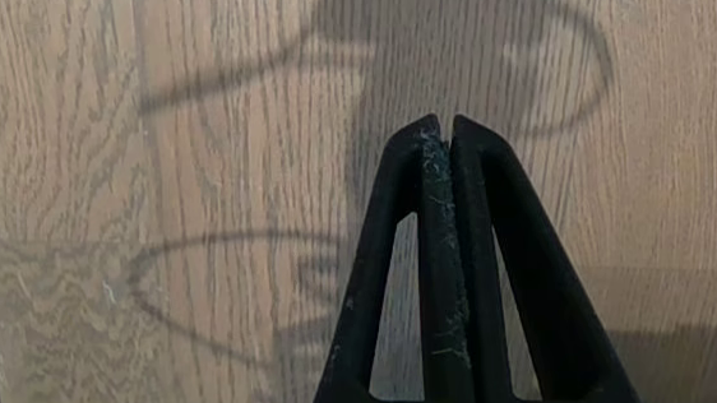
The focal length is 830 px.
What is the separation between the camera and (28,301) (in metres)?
0.545

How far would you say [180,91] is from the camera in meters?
0.483

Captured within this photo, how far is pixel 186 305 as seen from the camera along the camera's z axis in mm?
544

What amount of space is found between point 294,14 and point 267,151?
3.30 inches

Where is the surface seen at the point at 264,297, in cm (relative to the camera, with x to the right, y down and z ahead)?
(-6.0, 6.3, 54.1)

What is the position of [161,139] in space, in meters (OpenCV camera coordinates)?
(-0.117, -0.036, 0.496)

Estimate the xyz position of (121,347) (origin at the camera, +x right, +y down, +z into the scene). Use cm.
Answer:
(-15.8, 9.8, 56.0)

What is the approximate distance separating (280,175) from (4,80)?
16.7 centimetres

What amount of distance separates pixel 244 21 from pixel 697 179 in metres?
0.284

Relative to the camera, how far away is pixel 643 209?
50.7cm

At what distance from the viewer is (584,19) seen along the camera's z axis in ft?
1.508

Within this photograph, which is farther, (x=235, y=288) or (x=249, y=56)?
(x=235, y=288)

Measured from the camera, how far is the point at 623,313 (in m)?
0.539

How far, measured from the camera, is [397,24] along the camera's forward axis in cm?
46.4

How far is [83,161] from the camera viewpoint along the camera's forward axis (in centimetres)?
50.3

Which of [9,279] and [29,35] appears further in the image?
[9,279]

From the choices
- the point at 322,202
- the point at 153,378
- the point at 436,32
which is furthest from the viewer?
the point at 153,378

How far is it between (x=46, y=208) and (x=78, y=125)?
0.061m

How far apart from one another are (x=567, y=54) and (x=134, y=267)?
29.6cm

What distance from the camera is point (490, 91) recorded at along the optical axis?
1.570 feet

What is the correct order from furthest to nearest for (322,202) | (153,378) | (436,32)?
(153,378), (322,202), (436,32)

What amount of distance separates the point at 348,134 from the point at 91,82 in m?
0.151

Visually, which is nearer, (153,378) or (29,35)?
(29,35)
